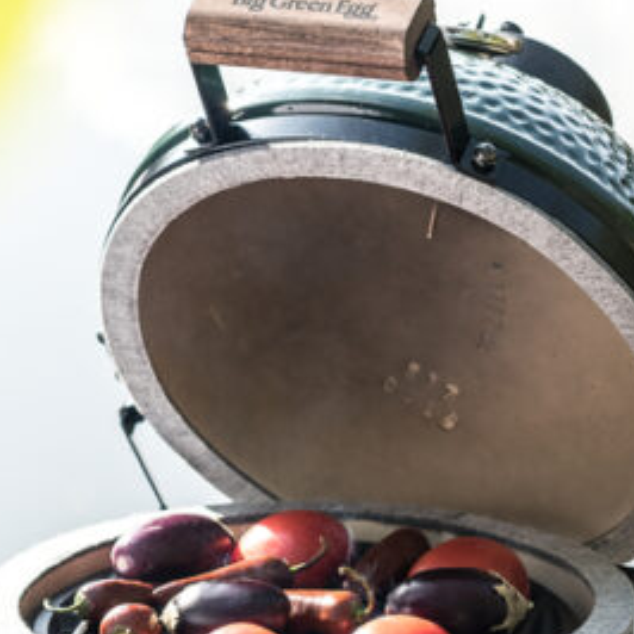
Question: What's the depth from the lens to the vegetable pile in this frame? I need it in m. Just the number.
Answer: 1.65

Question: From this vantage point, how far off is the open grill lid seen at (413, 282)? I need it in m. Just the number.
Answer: 1.77

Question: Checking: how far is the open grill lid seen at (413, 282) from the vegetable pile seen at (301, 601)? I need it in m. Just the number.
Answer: 0.21

